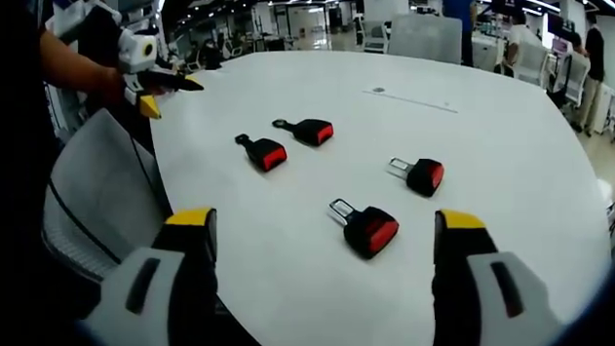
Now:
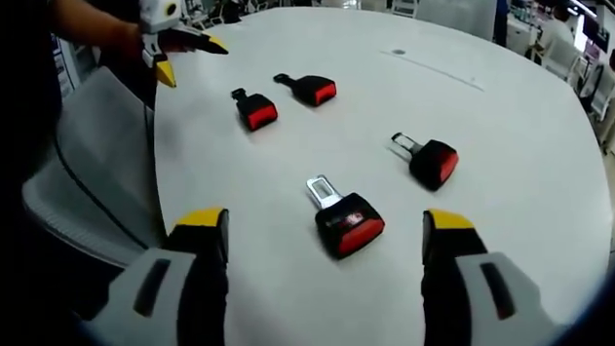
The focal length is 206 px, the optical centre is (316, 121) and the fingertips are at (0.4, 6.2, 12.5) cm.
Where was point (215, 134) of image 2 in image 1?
[230, 177]
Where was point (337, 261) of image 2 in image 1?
[367, 261]
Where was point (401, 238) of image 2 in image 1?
[412, 235]
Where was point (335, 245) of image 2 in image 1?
[364, 247]
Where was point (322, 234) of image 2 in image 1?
[350, 242]
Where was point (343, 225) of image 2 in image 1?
[369, 229]
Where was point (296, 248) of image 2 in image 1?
[331, 257]
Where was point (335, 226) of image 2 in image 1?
[361, 231]
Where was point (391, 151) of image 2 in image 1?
[389, 173]
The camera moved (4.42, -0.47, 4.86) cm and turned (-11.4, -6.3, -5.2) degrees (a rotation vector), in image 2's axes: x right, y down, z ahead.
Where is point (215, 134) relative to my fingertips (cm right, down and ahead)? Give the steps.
Same point in image 1: (230, 177)
Lens distortion: small
With the camera's turn undone = (230, 177) rotated by (11.4, 6.3, 5.2) degrees = (255, 127)
Shift in x = 255 - 215 = 40 px
Pixels from centre = 255 - 316 = -61 px
Depth = (focal length * move right - pixels from centre * move ahead) / shift = (206 * 4.42 - (-61) * 4.86) / 40 = (910.52 - (-296.46)) / 40 = 1206.98 / 40 = 30.2 cm
Right of the camera: about -16.2 cm
Down from the camera: about 2.2 cm
Offset = (right, down, depth) - fingertips = (-16.2, 2.2, 30.2) - (0.4, 6.2, 12.5) = (-16.6, -4.0, 17.7) cm
Between the fingers? no
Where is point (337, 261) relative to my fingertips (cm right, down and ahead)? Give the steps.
Same point in image 1: (367, 261)
Lens distortion: too large to triangulate
Depth by eye: about 14.7 cm
Right of the camera: about 1.8 cm
Down from the camera: about 12.2 cm
Offset = (right, down, depth) - fingertips = (1.8, 12.2, 14.7) - (0.4, 6.2, 12.5) = (1.4, 6.0, 2.2) cm
Between the fingers? no
